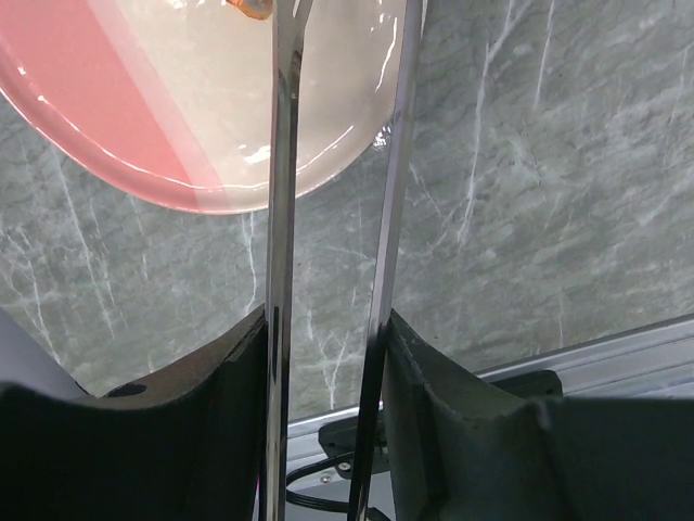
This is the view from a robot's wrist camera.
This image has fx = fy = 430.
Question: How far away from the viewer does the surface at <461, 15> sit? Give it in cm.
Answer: 20.1 cm

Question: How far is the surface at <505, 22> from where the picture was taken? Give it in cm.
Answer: 20.3 cm

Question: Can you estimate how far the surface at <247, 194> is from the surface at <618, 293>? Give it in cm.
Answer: 25.8 cm

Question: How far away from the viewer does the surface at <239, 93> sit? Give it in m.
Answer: 0.211 m

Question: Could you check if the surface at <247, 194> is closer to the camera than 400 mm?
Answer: yep

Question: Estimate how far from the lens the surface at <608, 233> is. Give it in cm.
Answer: 26.7 cm

